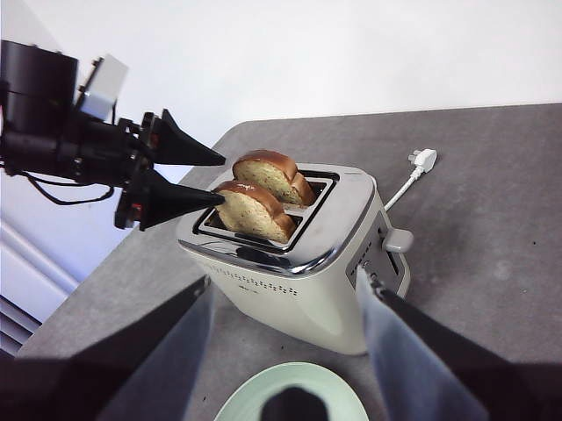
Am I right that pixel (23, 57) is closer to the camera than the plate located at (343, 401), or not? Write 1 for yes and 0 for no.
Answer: 1
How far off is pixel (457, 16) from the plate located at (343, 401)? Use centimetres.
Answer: Best guess: 58.9 cm.
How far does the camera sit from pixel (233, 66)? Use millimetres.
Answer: It's about 997 mm away.
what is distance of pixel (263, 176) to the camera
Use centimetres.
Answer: Close to 46.8 cm.
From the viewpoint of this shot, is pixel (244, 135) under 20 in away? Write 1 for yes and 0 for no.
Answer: 0
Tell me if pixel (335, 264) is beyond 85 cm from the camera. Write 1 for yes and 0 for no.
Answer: 0
